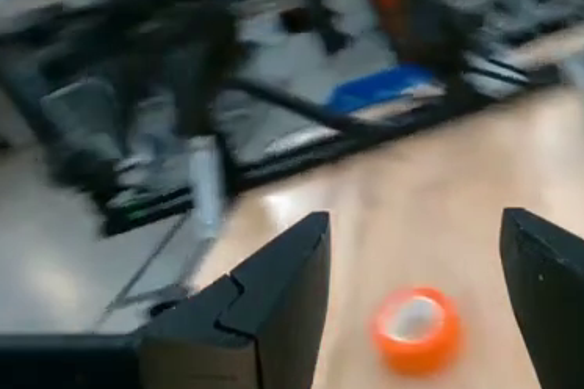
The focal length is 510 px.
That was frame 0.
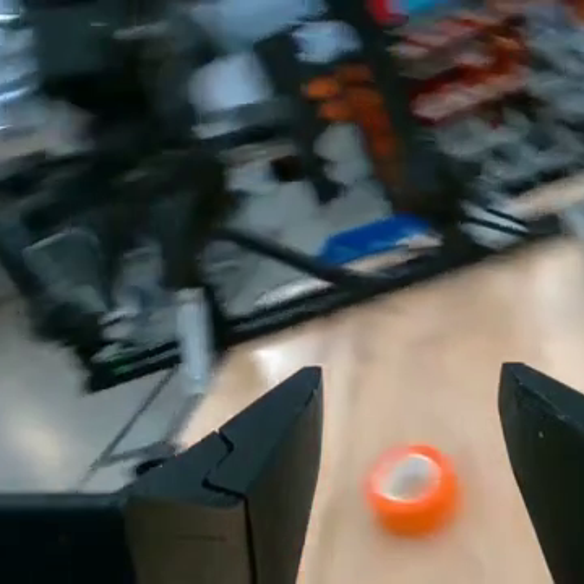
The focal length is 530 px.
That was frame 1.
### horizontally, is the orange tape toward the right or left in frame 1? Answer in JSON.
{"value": "right"}

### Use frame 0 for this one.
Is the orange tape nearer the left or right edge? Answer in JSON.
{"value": "right"}

